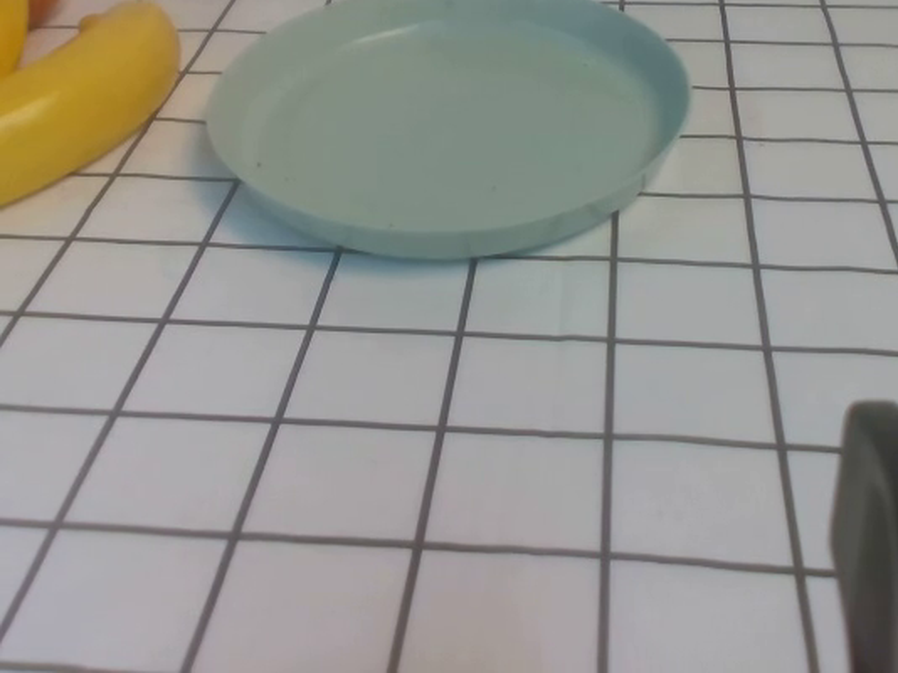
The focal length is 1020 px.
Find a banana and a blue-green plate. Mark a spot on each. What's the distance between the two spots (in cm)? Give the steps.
Banana: pixel (74, 101), depth ≈ 38.3 cm
Blue-green plate: pixel (446, 118), depth ≈ 42.6 cm
Gap across the image ≈ 13.4 cm
Depth gap = 42.6 − 38.3 = 4.3 cm
Total distance = √(gap across the image² + depth gap²) = √(13.4² + 4.3²) = 14.1 cm
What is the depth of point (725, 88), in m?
0.449
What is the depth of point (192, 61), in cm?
47.3
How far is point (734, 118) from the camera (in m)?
0.431
